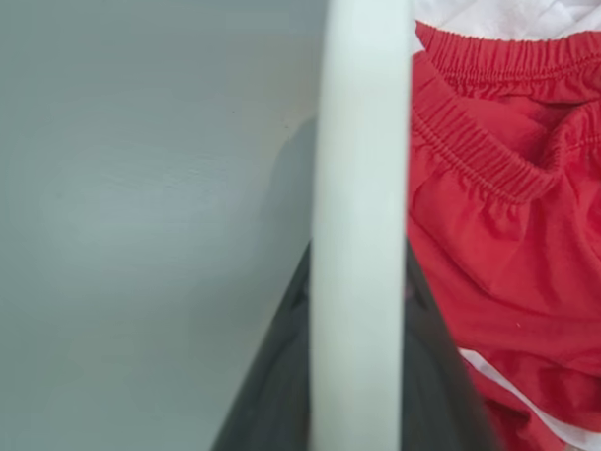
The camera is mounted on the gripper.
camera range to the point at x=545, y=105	176 millimeters
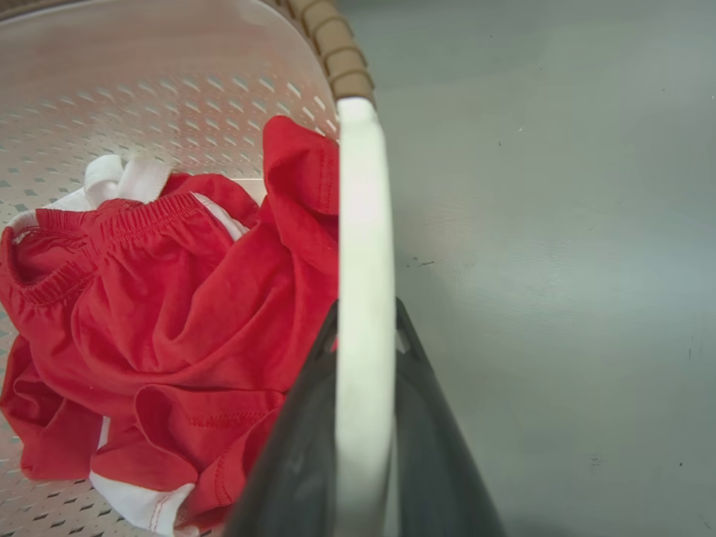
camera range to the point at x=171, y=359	172 millimeters
